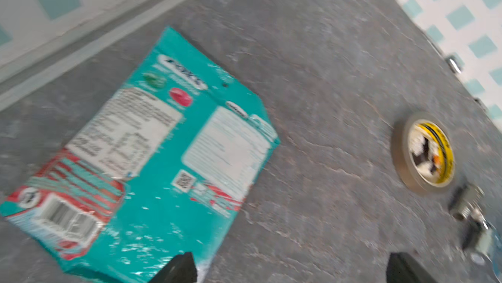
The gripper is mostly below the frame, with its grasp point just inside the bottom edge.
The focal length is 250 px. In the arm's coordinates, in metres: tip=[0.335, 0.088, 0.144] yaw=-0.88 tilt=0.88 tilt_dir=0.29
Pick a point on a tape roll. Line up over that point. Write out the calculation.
Tape roll: at (421, 149)
Going straight down, the gripper lands at: (222, 243)
Error right in the image ≈ 0.250 m
Error up in the image ≈ 0.095 m
Image right, in the arm's axes = (cos(yaw), sin(yaw)) = (cos(-0.88), sin(-0.88)) = (0.637, -0.771)
Image up, in the arm's axes = (-sin(yaw), cos(yaw)) = (0.771, 0.637)
Move = error right × image right + error up × image up = 0.250 × (0.637, -0.771) + 0.095 × (0.771, 0.637) = (0.232, -0.132) m
Target = tip + move = (0.335, 0.088) + (0.232, -0.132) = (0.567, -0.044) m
Length of the move = √(0.232² + (-0.132)²) = 0.267 m
Already lined up (within 0.02 m)? 0.267 ≥ 0.02, so no
